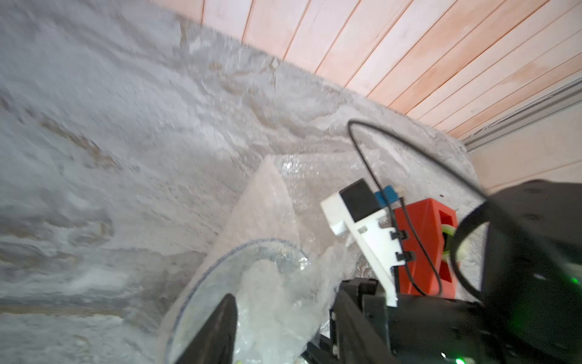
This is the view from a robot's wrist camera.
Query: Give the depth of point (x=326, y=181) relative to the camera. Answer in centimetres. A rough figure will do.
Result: Somewhere near 30 cm.
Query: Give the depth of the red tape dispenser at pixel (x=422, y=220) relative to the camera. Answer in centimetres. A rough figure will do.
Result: Somewhere near 29 cm.
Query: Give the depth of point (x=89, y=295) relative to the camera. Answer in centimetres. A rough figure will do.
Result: Somewhere near 15 cm.
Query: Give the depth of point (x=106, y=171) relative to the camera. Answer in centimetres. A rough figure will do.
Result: Somewhere near 18 cm.
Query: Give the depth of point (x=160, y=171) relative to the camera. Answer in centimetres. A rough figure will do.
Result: Somewhere near 20 cm.
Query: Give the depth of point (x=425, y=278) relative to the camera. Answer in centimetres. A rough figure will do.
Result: Somewhere near 26 cm.
